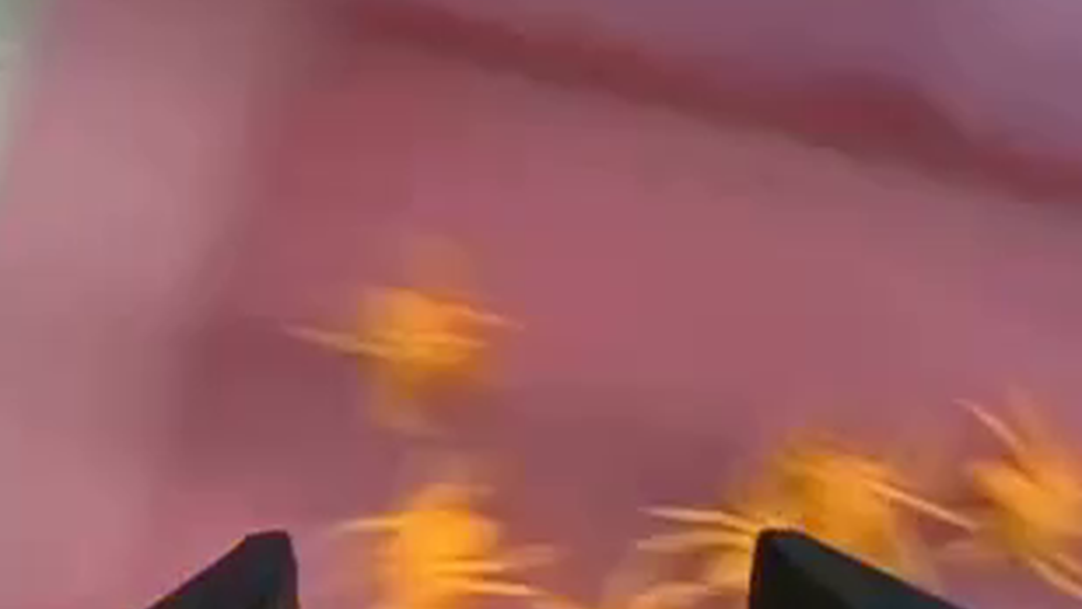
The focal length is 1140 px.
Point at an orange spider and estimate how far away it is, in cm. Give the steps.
Location: (1055, 495)
Edge pixels: (1018, 560), (1070, 445)
Apparent span = √((1070 − 1018)² + (560 − 445)²) = 126 px
Actual span ≈ 2.0 cm
Distance = focal length × actual span ÷ apparent span = 1140 × 2.0 ÷ 126 = 18.1 cm
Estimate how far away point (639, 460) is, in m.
0.19
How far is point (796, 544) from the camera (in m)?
0.10
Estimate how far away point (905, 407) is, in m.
0.18
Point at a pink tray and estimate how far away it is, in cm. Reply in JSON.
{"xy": [859, 162], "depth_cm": 18.4}
